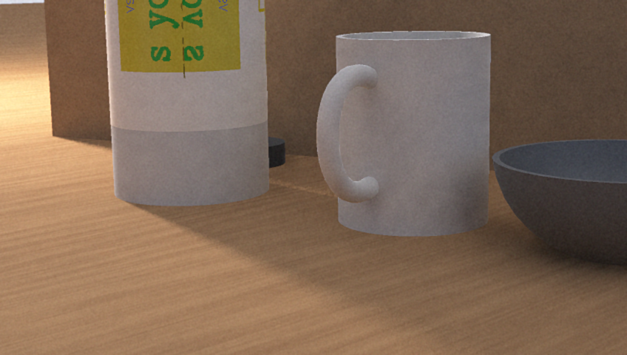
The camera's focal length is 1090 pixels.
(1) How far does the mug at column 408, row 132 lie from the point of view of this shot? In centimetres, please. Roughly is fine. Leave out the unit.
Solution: 49
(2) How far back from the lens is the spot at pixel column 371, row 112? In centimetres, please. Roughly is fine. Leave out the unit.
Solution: 50
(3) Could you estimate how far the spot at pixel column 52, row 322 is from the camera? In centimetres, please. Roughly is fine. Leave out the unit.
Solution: 39
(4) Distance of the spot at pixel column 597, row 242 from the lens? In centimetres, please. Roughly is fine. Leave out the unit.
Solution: 43
